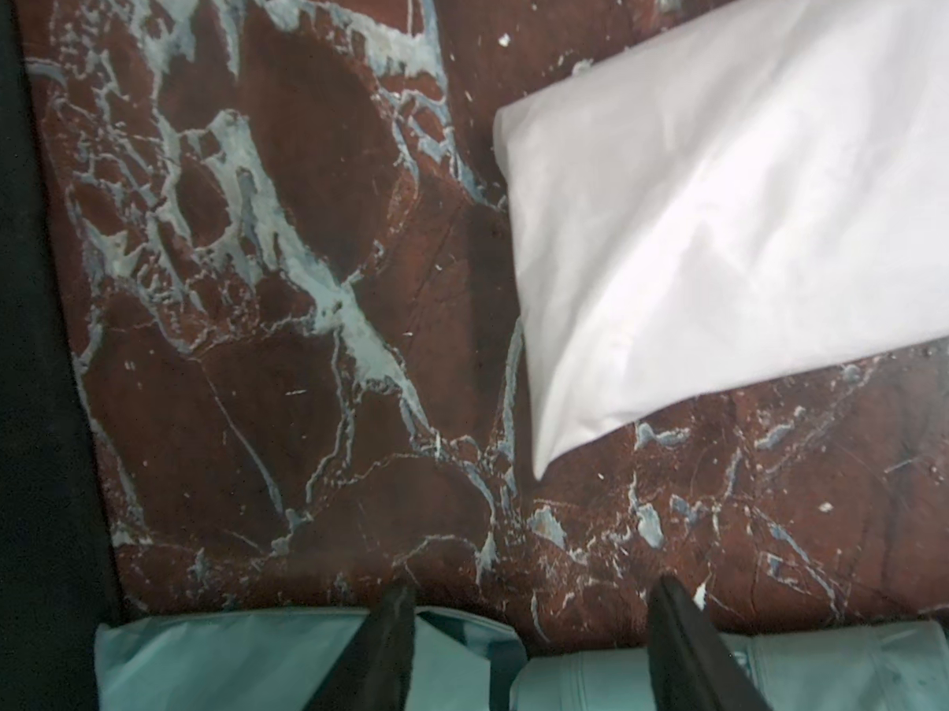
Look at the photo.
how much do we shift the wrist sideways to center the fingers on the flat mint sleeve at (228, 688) left 11cm
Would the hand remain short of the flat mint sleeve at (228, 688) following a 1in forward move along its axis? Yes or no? yes
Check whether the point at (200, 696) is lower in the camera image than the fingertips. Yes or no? yes
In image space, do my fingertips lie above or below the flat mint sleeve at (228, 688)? above
